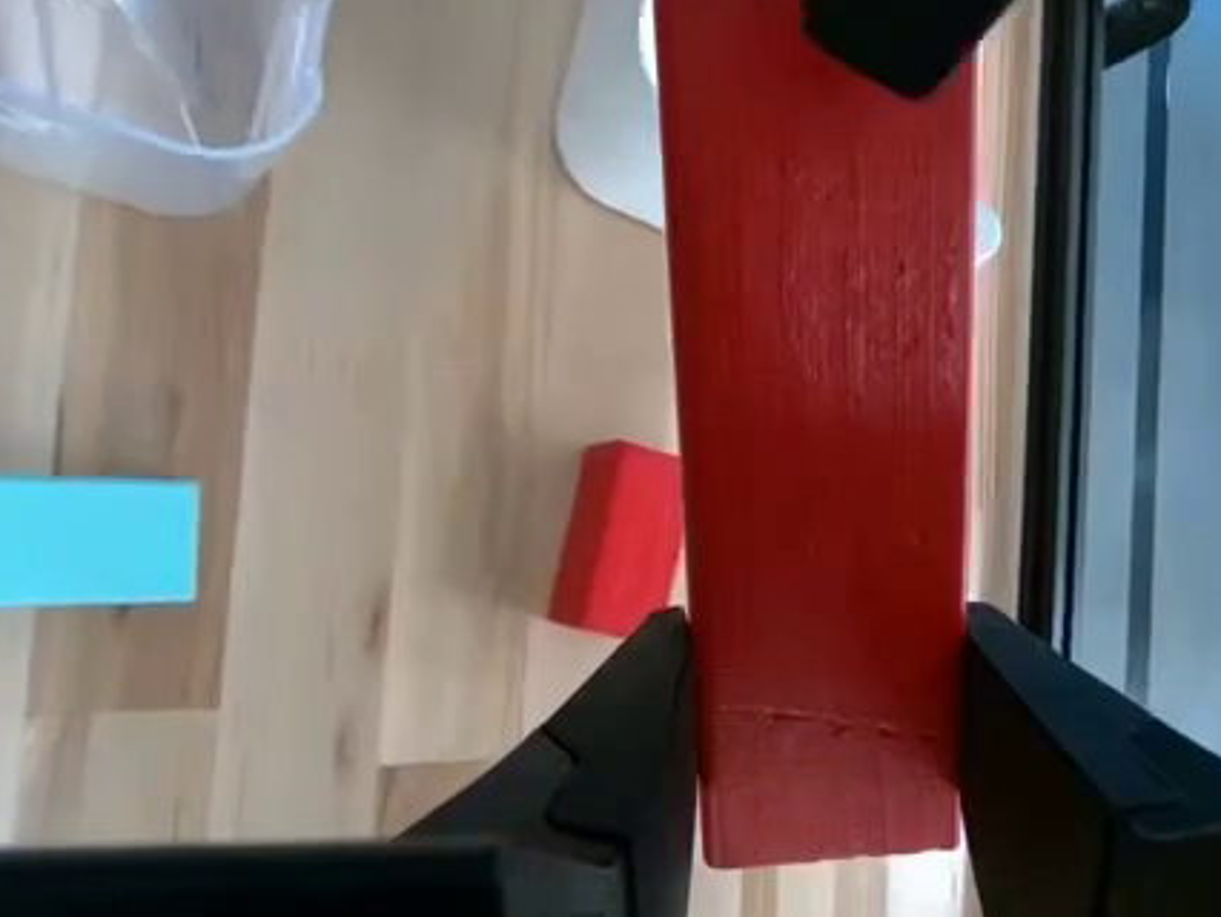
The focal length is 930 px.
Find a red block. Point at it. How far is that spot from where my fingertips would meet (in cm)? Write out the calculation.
Where the fingertips would meet: at (817, 649), depth ≈ 10.9 cm
Red block: at (818, 170), depth ≈ 8.2 cm
Forward = object depth − fingertip depth = 8.2 − 10.9 = -2.7 cm
Right of the fingertips ≈ -0.2 cm
Down from the fingertips ≈ -4.7 cm
Straight-line distance = √(forward² + right² + down²) = √((-2.7)² + (-0.2)² + (-4.7)²) = 5.4 cm
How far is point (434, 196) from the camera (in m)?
0.290
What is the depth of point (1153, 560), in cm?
194.6
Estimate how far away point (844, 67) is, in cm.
8.1
